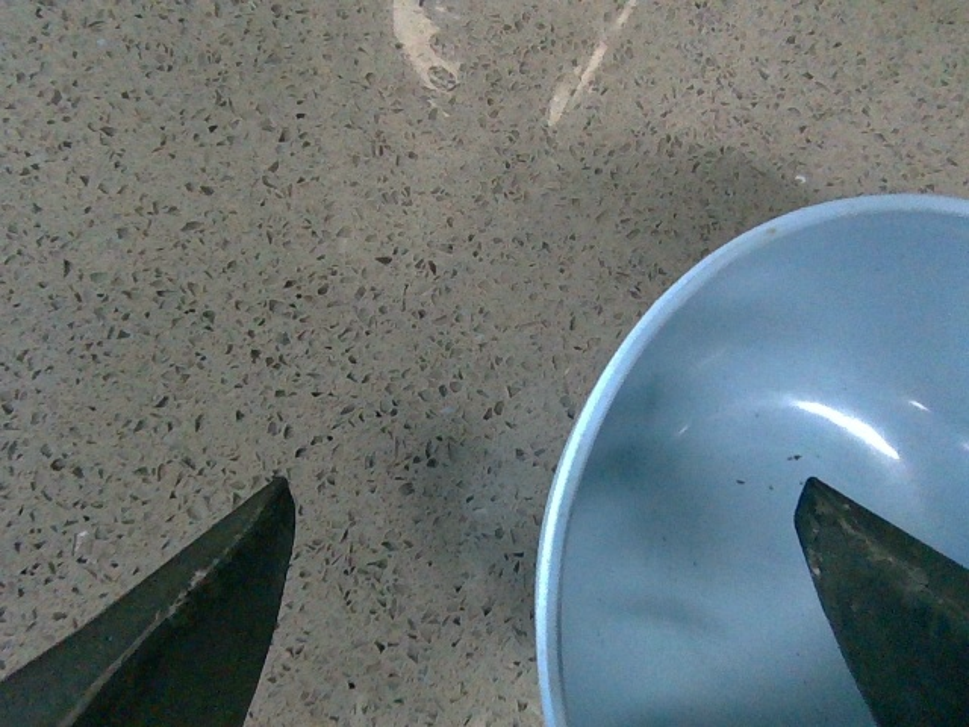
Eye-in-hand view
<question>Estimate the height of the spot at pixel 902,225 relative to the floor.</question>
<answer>About 2.2 inches</answer>
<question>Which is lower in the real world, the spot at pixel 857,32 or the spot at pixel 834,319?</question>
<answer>The spot at pixel 857,32</answer>
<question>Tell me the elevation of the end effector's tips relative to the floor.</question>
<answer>About 1.4 inches</answer>
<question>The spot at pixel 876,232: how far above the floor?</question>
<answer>About 2.1 inches</answer>
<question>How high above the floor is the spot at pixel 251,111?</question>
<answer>About 0.0 inches</answer>
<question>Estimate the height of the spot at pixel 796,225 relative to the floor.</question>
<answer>About 2.3 inches</answer>
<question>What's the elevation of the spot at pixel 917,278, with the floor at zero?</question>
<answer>About 1.6 inches</answer>
